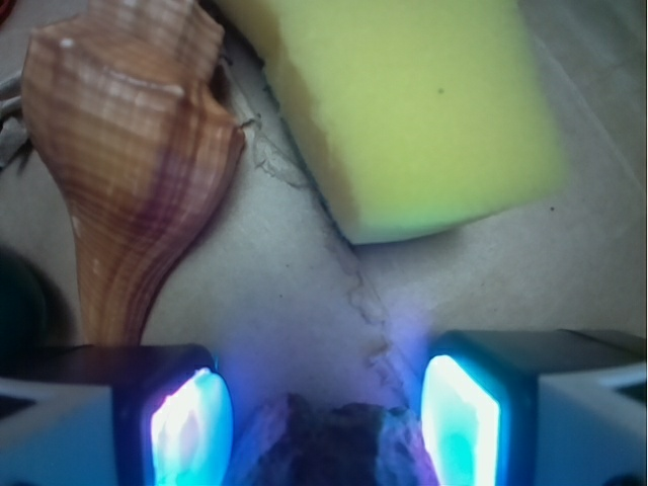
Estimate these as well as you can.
(1) Could you estimate how far the point at column 558, row 316 is from the camera? Tell me briefly.
Solution: Around 6.3 centimeters.
(2) What is the depth value of the seashell near column 126, row 151? Tell me briefly.
Solution: Close to 4.3 centimeters.
